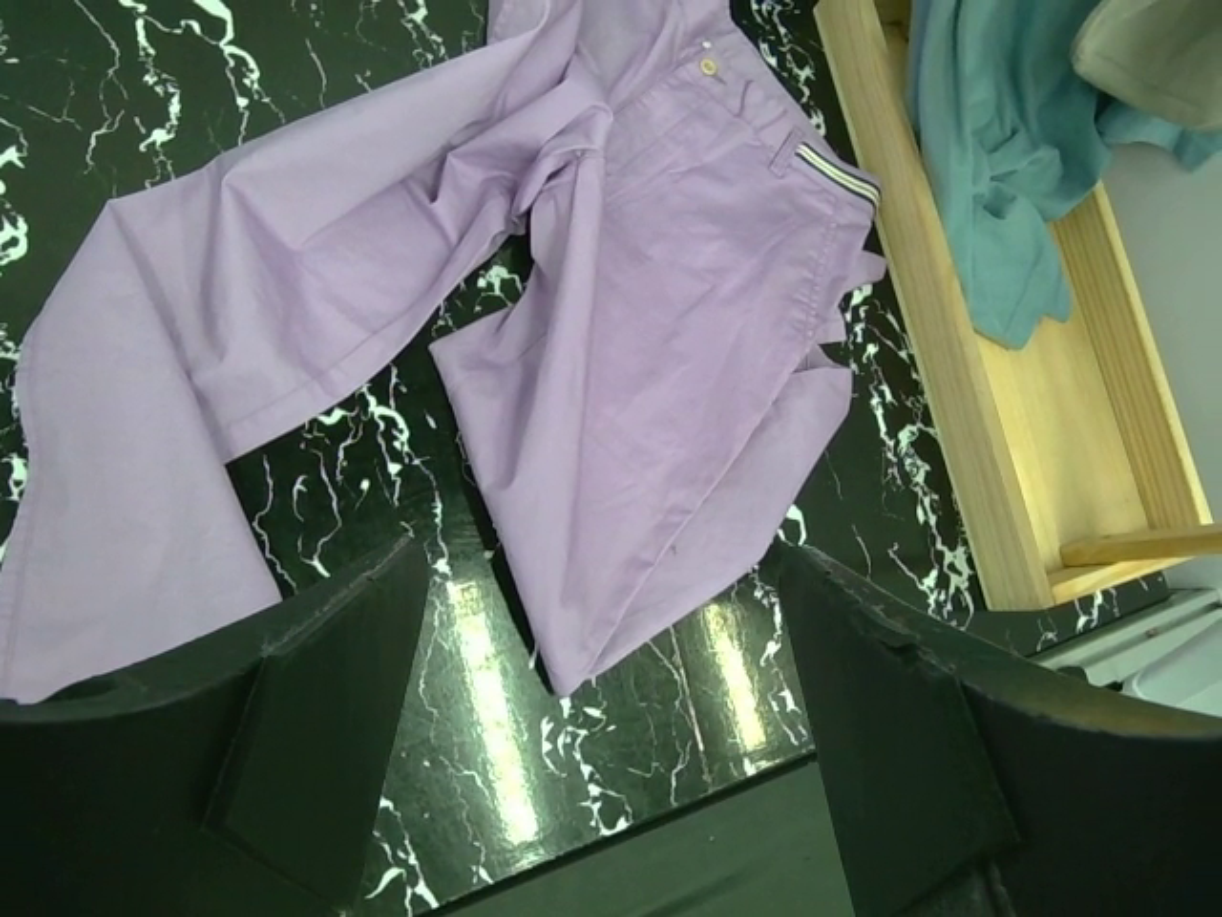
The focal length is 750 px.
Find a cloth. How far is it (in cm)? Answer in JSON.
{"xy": [652, 405], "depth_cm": 53.9}
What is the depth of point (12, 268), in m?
0.42
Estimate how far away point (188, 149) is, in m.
0.47
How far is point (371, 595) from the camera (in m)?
0.12
